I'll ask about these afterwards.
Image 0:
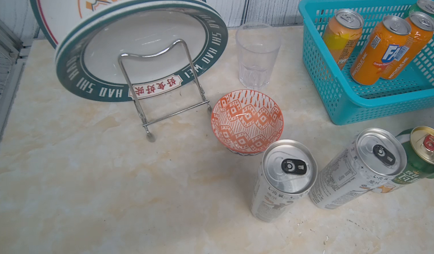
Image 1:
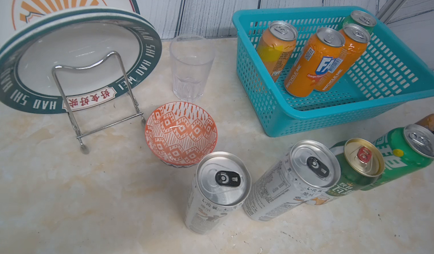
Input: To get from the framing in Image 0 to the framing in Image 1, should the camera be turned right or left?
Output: right
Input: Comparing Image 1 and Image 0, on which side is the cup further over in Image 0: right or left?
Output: right
